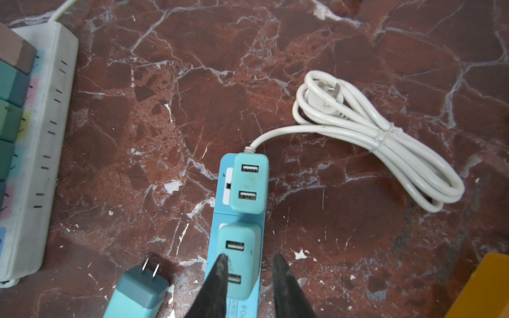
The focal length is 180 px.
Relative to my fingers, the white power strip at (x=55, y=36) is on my left.
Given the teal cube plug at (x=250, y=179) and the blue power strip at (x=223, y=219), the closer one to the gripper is the teal cube plug.
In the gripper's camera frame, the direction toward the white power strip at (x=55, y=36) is up.
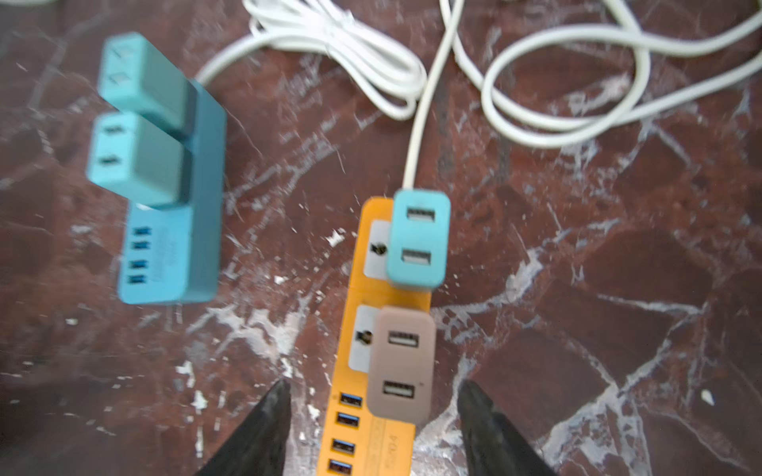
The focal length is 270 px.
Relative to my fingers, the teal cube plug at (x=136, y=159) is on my left.
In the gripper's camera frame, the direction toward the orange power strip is down.
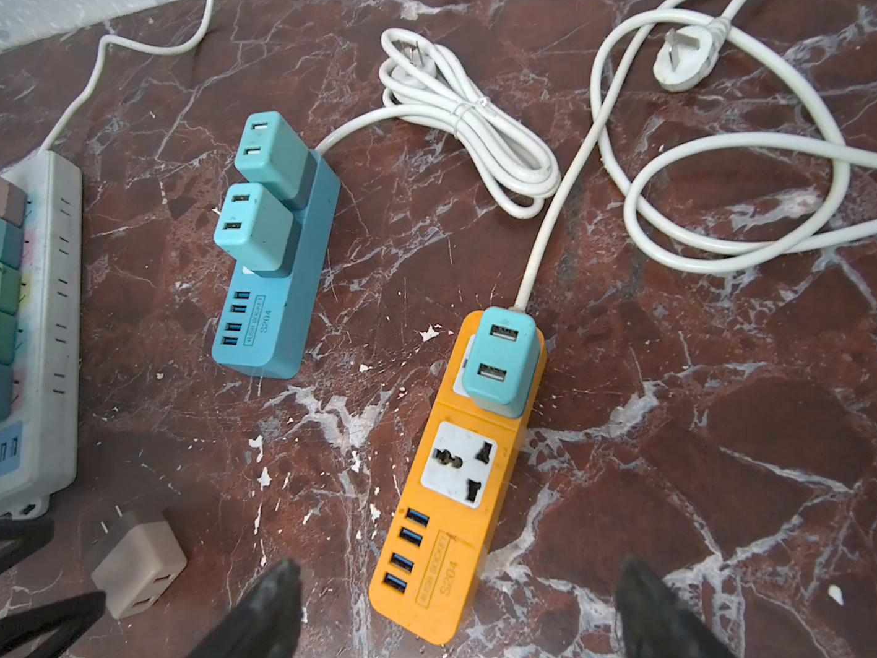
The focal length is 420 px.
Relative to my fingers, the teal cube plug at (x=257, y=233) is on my left.
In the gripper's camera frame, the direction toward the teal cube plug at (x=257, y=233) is up.
